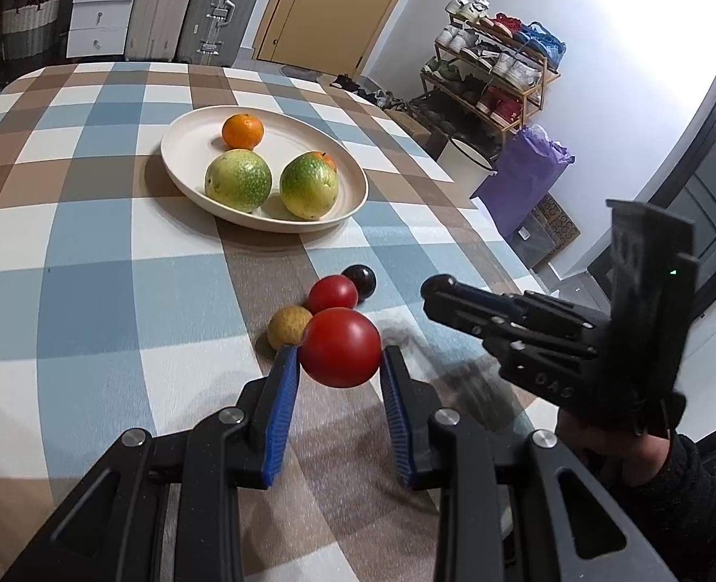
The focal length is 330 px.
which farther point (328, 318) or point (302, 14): Point (302, 14)
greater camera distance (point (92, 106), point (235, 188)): Point (92, 106)
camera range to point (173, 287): 180 millimetres
